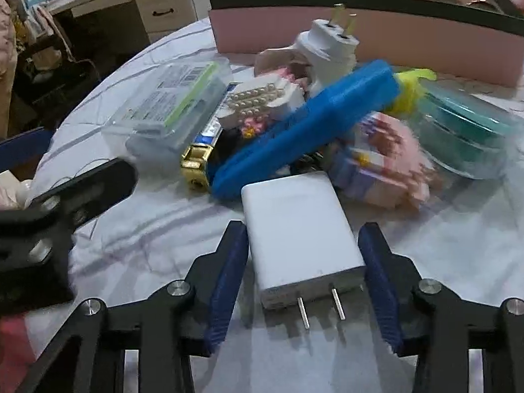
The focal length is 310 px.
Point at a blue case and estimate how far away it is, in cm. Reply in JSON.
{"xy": [369, 89], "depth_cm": 12.2}
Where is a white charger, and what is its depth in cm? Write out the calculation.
Pixel: (306, 253)
Opposite edges: (253, 262), (354, 240)
Size in the image = √((354 − 253)² + (262 − 240)²) = 103 px
Physical size ≈ 3.7 cm
Depth = focal length × physical size / size in the image = 310 × 3.7 / 103 = 11.1 cm
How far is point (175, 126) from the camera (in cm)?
15.3
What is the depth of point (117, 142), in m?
0.170
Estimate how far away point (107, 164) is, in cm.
10.8
